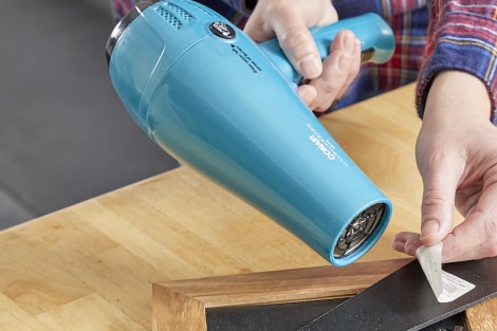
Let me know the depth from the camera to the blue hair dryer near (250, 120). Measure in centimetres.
~97.1 centimetres.
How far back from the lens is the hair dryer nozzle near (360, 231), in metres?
~1.008 metres.
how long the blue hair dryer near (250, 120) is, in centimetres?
~22.9 centimetres.
